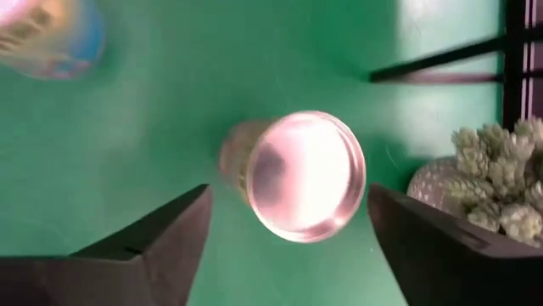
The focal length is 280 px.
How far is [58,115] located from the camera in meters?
0.191

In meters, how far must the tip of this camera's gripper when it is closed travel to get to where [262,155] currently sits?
0.038

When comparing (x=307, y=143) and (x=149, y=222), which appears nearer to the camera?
(x=149, y=222)

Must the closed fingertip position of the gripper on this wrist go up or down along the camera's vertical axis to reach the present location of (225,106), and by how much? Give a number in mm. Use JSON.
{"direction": "up", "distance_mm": 56}

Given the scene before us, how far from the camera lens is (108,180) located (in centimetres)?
20.7

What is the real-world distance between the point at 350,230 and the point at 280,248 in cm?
7.8

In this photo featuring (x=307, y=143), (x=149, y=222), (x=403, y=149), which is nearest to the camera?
(x=149, y=222)

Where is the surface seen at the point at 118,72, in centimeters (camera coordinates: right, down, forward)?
(-11.1, -5.8, 20.1)

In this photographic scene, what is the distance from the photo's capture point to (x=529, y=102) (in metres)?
0.333

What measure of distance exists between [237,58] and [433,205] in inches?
8.28

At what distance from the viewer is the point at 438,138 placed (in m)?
0.314

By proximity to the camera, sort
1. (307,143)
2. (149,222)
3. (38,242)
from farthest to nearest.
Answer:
(38,242), (307,143), (149,222)

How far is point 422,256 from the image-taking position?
76mm

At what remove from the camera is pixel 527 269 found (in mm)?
48

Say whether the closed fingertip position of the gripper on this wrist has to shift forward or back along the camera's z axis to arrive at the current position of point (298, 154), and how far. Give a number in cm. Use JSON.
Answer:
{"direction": "forward", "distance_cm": 3.6}

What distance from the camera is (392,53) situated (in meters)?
0.281

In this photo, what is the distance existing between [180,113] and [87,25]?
0.081 m

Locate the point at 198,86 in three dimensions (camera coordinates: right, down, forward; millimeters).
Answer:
(-56, -52, 221)

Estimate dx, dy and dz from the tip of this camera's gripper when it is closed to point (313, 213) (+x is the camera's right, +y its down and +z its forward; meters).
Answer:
(0.014, 0.015, 0.042)

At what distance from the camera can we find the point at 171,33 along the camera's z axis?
0.210 m

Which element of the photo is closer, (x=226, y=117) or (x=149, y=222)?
(x=149, y=222)

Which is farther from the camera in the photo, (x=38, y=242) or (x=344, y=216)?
(x=38, y=242)

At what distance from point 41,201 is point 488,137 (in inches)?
13.16

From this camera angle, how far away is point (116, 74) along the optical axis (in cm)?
20.0

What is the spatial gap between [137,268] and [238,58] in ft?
0.658

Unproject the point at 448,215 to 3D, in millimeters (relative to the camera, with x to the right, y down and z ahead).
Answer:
(51, 18, 78)

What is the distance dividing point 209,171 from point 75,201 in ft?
0.326
